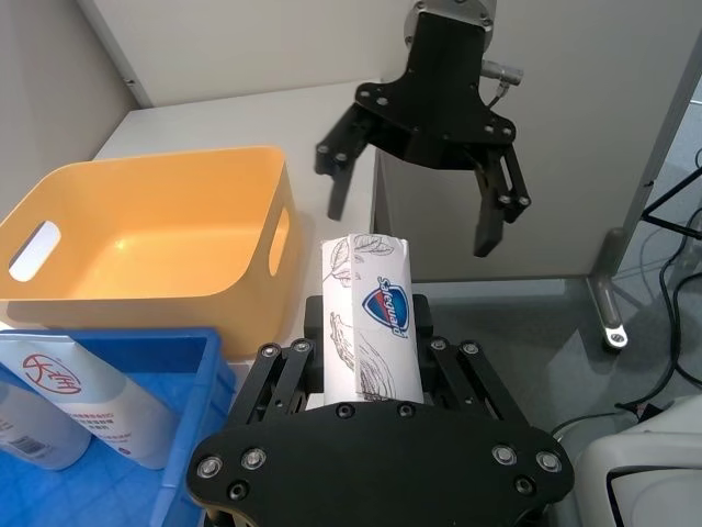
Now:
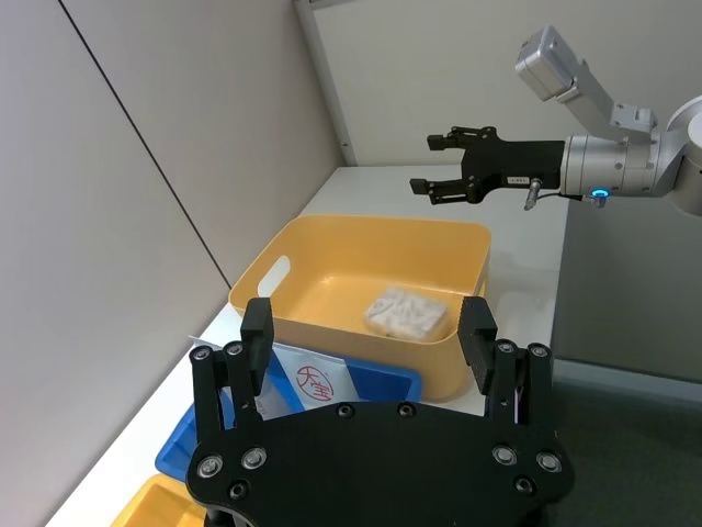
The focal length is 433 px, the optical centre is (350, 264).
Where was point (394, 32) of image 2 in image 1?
out of view
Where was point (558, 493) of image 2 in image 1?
on the gripper
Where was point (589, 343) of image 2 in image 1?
[428, 263]
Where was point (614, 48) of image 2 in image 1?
out of view
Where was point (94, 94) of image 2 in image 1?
out of view
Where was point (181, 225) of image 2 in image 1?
out of view
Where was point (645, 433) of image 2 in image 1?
[484, 334]
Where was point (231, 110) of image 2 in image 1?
out of view
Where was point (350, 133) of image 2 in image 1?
[132, 66]
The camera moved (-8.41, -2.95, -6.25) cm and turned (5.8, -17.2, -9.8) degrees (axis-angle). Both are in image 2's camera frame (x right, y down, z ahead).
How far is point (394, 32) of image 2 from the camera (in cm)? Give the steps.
In image 1: out of view, so can't triangulate
Depth by eye ≈ 73.5 cm
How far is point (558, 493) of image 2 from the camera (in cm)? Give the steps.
In image 1: it moves with the camera, so can't triangulate
Depth by eye ≈ 9.8 cm
